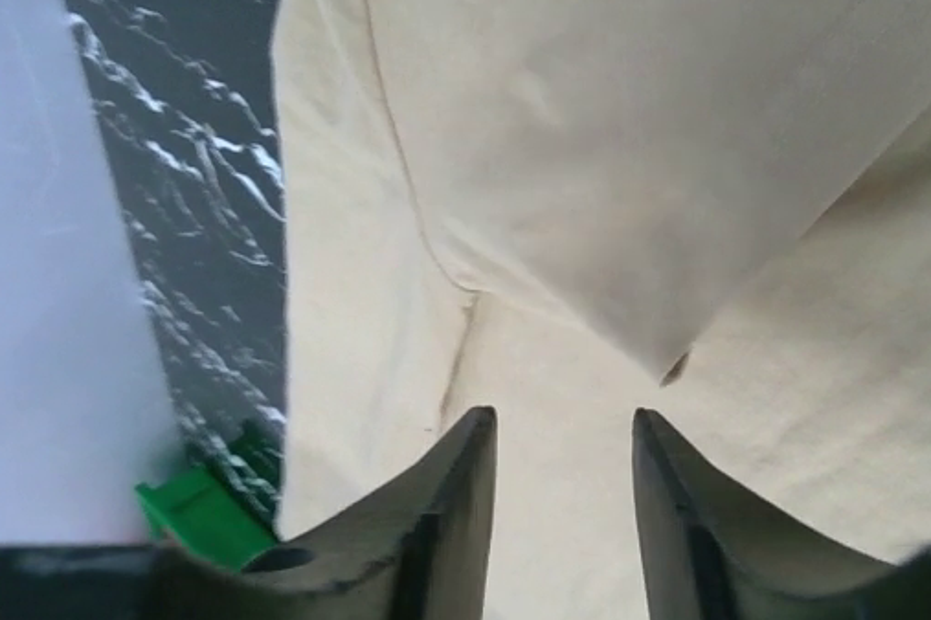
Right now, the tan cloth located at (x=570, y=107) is 4.1 in from the gripper tips.
